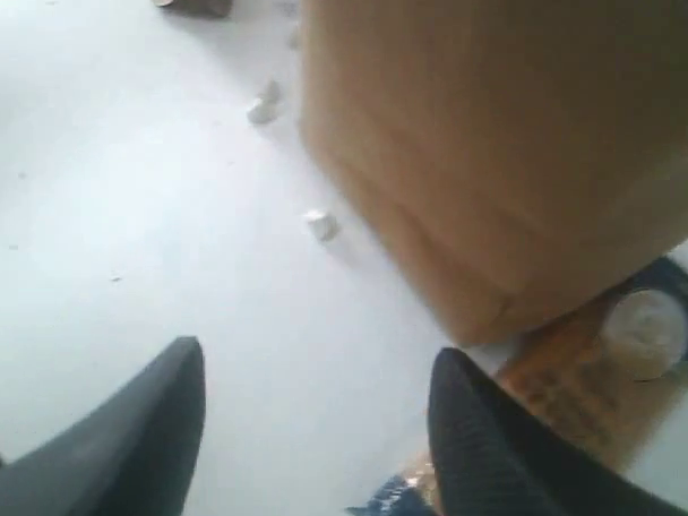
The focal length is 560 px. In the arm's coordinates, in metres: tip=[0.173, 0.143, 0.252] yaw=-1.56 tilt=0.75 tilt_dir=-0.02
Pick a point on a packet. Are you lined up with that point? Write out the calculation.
Packet: pixel (575, 373)
Spot straight below the gripper: (299, 448)
Offset right in the image ~ 0.173 m
Offset up in the image ~ 0.047 m
Image right, in the arm's axes = (cos(yaw), sin(yaw)) = (cos(-1.56), sin(-1.56)) = (0.011, -1.000)
Image up, in the arm's axes = (-sin(yaw), cos(yaw)) = (1.000, 0.011)
Move = offset right * image right + offset up * image up = 0.173 * (0.011, -1.000) + 0.047 * (1.000, 0.011) = (0.049, -0.172) m
Target = tip + move = (0.173, 0.143) + (0.049, -0.172) = (0.222, -0.029) m
Length of the move = sqrt(0.049**2 + (-0.172)**2) = 0.179 m
Lined up (within 0.02 m)? 0.179 >= 0.02, so no
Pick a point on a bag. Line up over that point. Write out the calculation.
Bag: pixel (507, 147)
Spot straight below the gripper: (299, 448)
Offset right in the image ~ 0.079 m
Offset up in the image ~ 0.110 m
Image right, in the arm's axes = (cos(yaw), sin(yaw)) = (cos(-1.56), sin(-1.56)) = (0.011, -1.000)
Image up, in the arm's axes = (-sin(yaw), cos(yaw)) = (1.000, 0.011)
Move = offset right * image right + offset up * image up = 0.079 * (0.011, -1.000) + 0.110 * (1.000, 0.011) = (0.111, -0.078) m
Target = tip + move = (0.173, 0.143) + (0.111, -0.078) = (0.284, 0.065) m
Length of the move = sqrt(0.111**2 + (-0.078)**2) = 0.136 m
Lined up before moving (within 0.02 m)? 0.136 >= 0.02, so no
